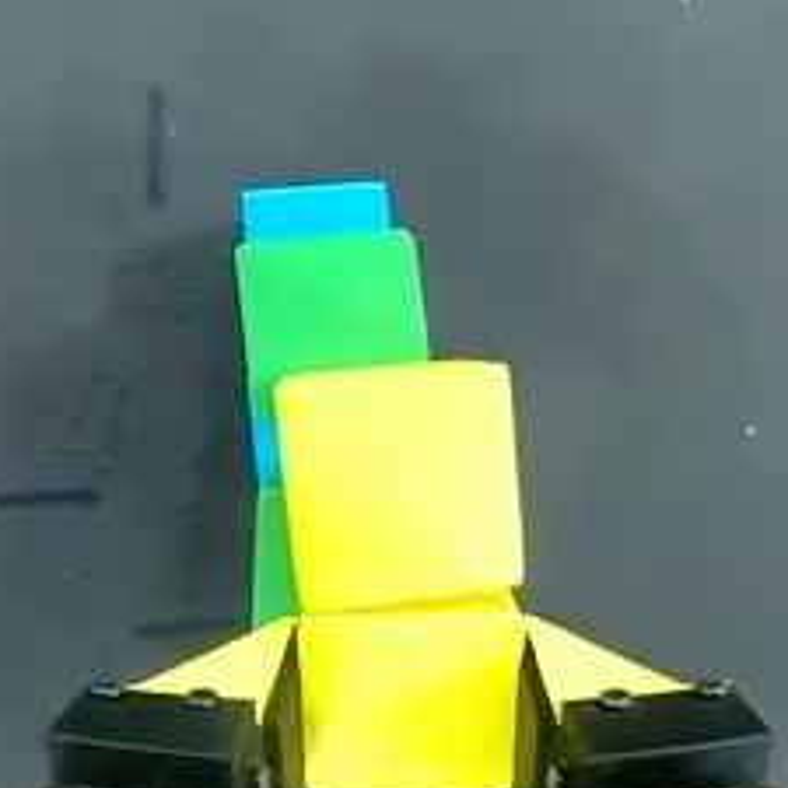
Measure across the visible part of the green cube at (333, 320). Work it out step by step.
Actual size ≈ 3.0 cm
Edges: (245, 330), (427, 311)
Size in pixels = √((427 − 245)² + (330 − 311)²) = 183 px
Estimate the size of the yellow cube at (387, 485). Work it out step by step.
Actual size ≈ 3.0 cm
Edges: (284, 495), (518, 474)
Size in pixels = √((518 − 284)² + (495 − 474)²) = 235 px
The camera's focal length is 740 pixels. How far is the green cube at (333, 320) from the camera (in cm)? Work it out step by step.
Distance from the camera = focal length × actual size / size in pixels = 740 × 3.0 / 183 = 12.1 cm
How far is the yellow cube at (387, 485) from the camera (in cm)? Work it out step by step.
Distance from the camera = focal length × actual size / size in pixels = 740 × 3.0 / 235 = 9.4 cm
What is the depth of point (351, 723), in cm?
9.2
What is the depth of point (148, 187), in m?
0.174
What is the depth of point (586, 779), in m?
0.063
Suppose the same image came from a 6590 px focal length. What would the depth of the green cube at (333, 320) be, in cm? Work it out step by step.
Distance from the camera = focal length × actual size / size in pixels = 6590 × 3.0 / 183 = 108.0 cm
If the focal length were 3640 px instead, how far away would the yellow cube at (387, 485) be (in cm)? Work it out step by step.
Distance from the camera = focal length × actual size / size in pixels = 3640 × 3.0 / 235 = 46.5 cm
